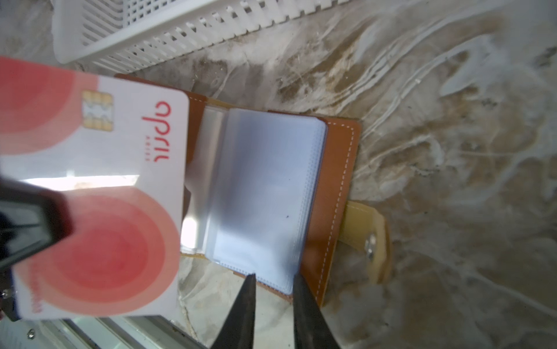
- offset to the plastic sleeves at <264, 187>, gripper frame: 4 millimeters to the left, 27 millimeters up, 40 millimeters forward.
